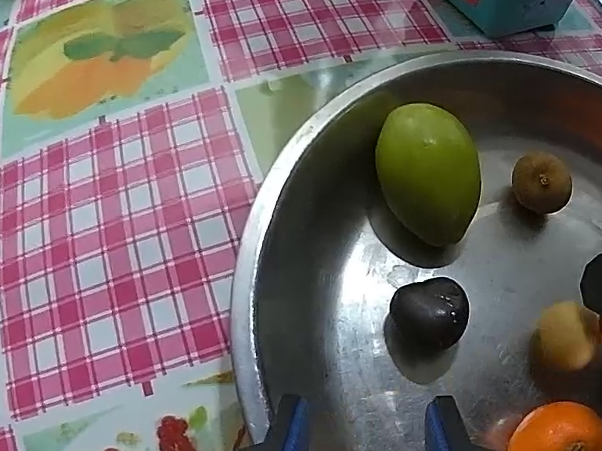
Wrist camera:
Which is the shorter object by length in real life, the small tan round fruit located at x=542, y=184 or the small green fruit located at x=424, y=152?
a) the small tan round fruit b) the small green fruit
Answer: a
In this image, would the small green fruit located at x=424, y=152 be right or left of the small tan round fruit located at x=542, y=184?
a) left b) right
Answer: a
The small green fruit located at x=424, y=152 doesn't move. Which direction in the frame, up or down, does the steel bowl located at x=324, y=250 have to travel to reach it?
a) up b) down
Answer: a
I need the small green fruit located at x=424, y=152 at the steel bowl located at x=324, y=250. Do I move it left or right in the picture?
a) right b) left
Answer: b
